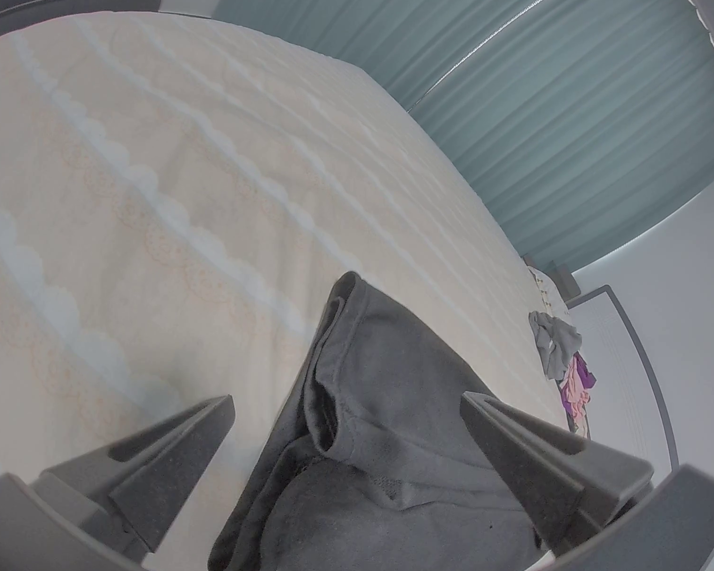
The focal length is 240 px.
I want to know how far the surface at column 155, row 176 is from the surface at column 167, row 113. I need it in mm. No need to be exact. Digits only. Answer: 74
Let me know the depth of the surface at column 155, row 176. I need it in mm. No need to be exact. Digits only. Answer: 113
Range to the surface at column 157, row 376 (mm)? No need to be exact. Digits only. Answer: 82
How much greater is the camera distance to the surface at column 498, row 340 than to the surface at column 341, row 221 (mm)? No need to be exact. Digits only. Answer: 158
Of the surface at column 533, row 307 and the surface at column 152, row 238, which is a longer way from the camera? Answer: surface at column 533, row 307
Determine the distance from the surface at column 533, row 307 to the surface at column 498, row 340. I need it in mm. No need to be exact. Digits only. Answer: 620
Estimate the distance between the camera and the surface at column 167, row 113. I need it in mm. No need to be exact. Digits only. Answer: 133
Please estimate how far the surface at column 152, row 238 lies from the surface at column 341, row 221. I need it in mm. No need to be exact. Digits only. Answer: 155
